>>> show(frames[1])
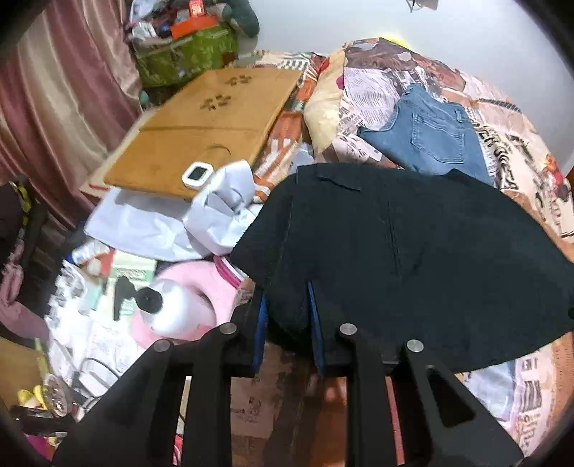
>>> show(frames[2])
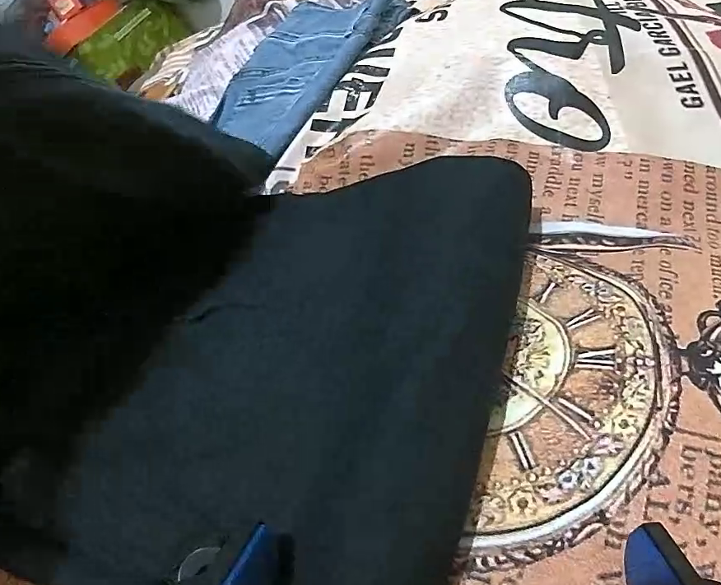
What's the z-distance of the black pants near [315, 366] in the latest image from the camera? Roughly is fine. Maybe 155 mm.
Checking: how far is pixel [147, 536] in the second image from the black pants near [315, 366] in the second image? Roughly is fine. Around 74 mm.
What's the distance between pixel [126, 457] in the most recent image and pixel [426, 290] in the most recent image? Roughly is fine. That's roughly 114 mm.
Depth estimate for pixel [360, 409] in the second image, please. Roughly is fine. 139 mm, roughly.
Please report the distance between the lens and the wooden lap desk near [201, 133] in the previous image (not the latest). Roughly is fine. Approximately 372 mm.
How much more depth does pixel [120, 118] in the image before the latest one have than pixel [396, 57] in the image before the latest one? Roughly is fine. That's about 454 mm.
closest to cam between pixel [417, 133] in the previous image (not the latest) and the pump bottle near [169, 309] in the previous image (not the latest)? Should be the pump bottle near [169, 309] in the previous image (not the latest).
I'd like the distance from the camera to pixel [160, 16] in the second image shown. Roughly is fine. I'd estimate 1423 mm.
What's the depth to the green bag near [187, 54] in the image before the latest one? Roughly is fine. 826 mm from the camera.
